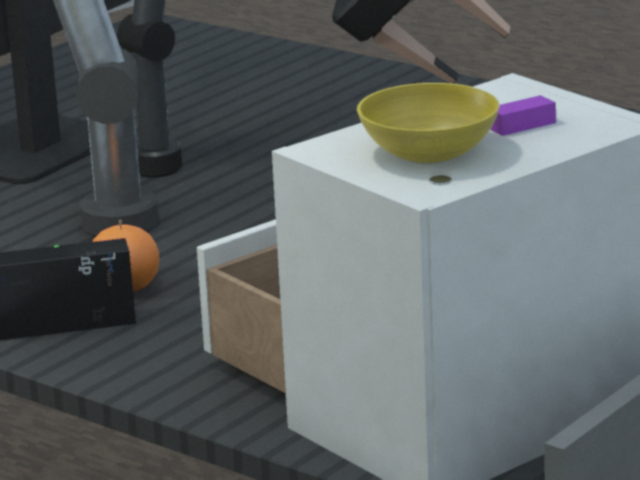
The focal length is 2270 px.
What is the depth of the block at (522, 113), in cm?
227.0
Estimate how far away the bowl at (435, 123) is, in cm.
213.2
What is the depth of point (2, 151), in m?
3.089
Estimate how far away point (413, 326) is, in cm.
210.8
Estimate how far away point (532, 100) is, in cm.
224.5
